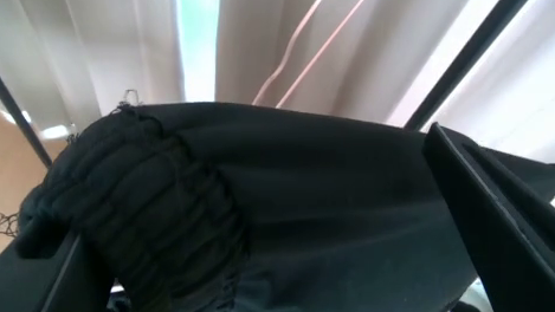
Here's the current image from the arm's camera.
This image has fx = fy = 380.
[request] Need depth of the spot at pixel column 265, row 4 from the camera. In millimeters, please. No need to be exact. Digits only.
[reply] 636
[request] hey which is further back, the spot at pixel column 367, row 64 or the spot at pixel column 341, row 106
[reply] spot at pixel column 341, row 106
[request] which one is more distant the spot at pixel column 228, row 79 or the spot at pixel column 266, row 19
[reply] spot at pixel column 228, row 79
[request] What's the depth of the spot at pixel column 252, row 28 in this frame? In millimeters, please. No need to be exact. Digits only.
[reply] 678
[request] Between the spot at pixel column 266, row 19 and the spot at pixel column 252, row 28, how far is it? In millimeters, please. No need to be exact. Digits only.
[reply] 30
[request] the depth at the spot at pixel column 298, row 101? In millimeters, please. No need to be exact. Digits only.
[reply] 843
